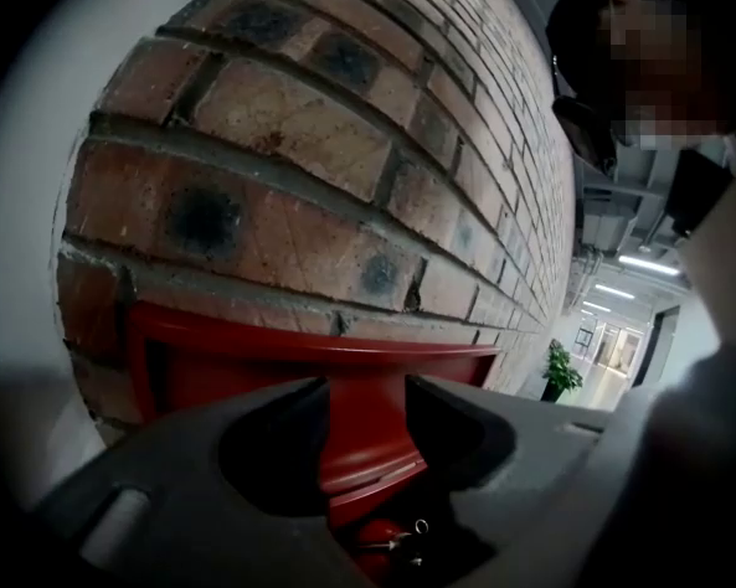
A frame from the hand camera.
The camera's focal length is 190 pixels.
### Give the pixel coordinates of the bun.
I can't spot any bun.

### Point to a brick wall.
(x=320, y=138)

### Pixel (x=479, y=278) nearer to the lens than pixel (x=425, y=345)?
no

